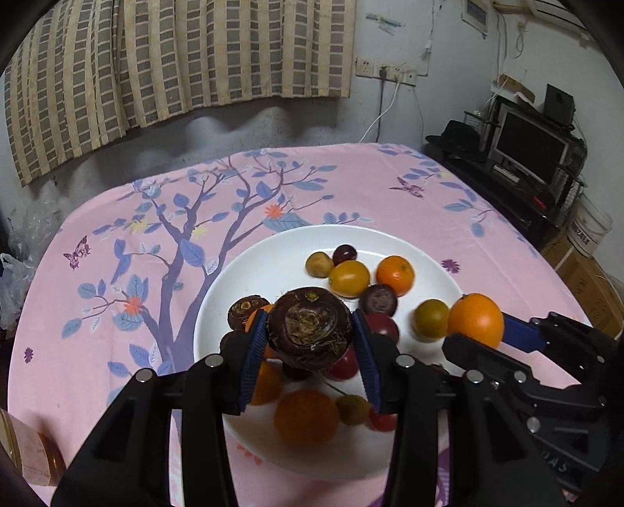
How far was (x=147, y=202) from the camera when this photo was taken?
34.9 cm

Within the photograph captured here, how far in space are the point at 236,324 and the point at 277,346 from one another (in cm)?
10.3

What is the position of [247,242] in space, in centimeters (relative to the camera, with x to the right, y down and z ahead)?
(-7.7, -1.8, 29.4)

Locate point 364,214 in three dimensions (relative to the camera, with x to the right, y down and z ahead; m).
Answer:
(0.082, -0.064, 0.349)

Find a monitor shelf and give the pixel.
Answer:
(534,148)

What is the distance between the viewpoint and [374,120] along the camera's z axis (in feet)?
3.065

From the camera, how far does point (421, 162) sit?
499 millimetres

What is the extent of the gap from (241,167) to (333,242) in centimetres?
26.1

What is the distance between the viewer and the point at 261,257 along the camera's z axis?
251mm

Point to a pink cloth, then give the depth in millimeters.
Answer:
(129,249), 272 millimeters

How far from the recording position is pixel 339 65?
626 mm

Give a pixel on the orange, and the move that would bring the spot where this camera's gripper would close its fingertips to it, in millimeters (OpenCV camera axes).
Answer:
[475,319], offset (88, -2, -29)

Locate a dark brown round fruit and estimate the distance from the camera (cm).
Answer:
[309,325], 10.3 cm

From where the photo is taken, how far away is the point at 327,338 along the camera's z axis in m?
0.100

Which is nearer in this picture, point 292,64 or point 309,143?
point 292,64

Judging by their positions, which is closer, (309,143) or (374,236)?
(374,236)

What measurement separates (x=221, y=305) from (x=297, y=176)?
0.285 meters

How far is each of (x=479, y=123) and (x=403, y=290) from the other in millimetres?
1336

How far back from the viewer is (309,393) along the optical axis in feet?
0.467

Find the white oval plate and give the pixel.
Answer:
(272, 257)

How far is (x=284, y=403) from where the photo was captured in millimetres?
137

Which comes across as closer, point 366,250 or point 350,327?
point 350,327

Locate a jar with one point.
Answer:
(27, 452)
